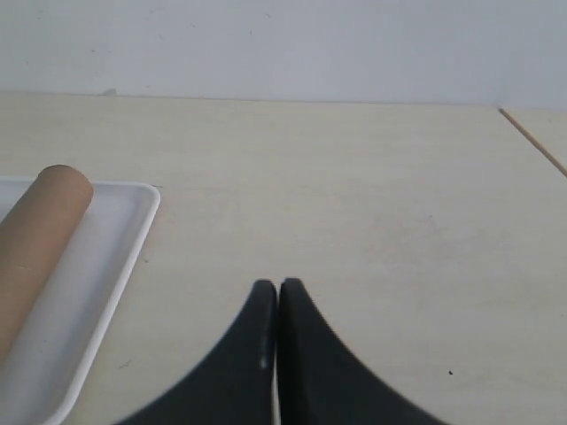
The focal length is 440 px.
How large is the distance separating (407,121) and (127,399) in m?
0.494

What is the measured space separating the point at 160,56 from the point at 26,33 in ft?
0.594

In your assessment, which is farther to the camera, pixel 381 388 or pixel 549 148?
pixel 549 148

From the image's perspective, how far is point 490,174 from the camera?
50.5cm

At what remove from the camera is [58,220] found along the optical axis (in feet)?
1.142

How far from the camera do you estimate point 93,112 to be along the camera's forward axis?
60.7 cm

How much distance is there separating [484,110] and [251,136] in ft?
1.170

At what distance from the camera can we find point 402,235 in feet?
1.345

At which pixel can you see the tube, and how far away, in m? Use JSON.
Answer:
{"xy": [35, 249], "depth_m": 0.318}

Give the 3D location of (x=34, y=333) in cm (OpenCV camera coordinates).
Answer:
(-17.5, 9.8, 31.0)

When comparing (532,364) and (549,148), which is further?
(549,148)

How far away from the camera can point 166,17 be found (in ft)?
1.925

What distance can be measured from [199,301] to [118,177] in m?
0.205

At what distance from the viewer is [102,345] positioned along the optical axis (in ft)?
0.999

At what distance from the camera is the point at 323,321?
0.092 meters

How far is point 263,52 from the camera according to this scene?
24.19 inches

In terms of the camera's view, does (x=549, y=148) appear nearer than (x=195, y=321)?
No

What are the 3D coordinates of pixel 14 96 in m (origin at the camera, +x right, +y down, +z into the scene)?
(-0.390, -0.144, 0.643)
